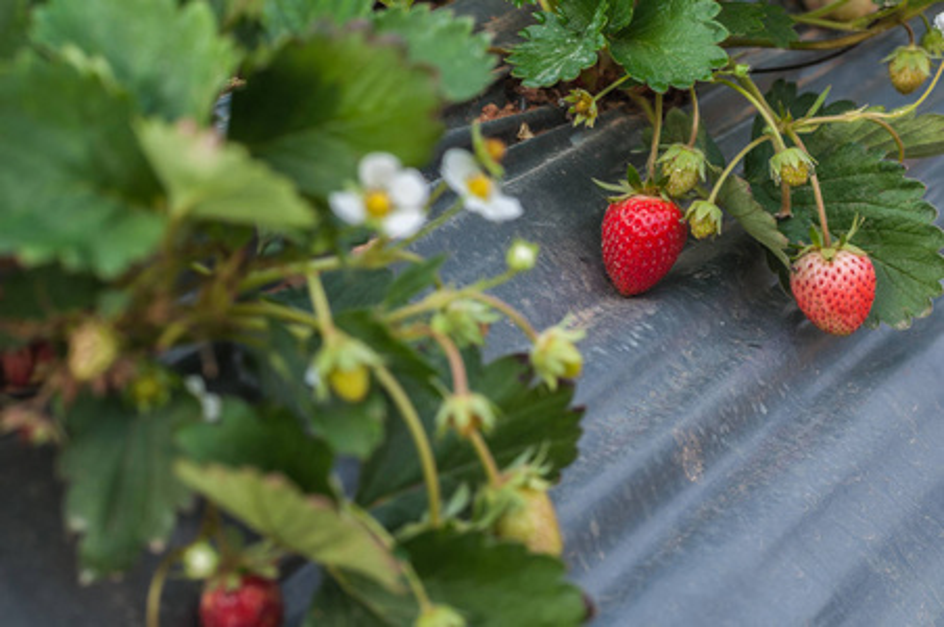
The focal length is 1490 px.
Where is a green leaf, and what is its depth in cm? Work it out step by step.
Position in the image: (295, 519)
Endpoints: (178, 462), (399, 569)
Size in the image = sqrt((399 - 178)^2 + (569 - 462)^2) = 246 px
Real size ≈ 5.8 cm
Distance = focal length * real size / size in the image = 1490 * 5.8 / 246 = 35.1 cm
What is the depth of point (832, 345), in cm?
60.6
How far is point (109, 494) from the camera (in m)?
0.369
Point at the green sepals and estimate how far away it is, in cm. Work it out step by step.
Position in the image: (464, 320)
Endpoints: (431, 322), (500, 318)
Size in the image = sqrt((500 - 431)^2 + (322 - 318)^2) = 69 px
Real size ≈ 1.9 cm
Distance = focal length * real size / size in the image = 1490 * 1.9 / 69 = 41.0 cm
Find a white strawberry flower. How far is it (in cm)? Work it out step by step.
Position in the image: (385, 197)
Endpoints: (328, 195), (427, 199)
Size in the image = sqrt((427 - 328)^2 + (199 - 195)^2) = 99 px
Real size ≈ 2.5 cm
Distance = focal length * real size / size in the image = 1490 * 2.5 / 99 = 37.6 cm
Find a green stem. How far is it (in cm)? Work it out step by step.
Position in the image: (416, 437)
Endpoints: (383, 366), (441, 523)
Size in the image = sqrt((441 - 383)^2 + (523 - 366)^2) = 167 px
Real size ≈ 4.2 cm
Distance = focal length * real size / size in the image = 1490 * 4.2 / 167 = 37.5 cm
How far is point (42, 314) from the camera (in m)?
0.373
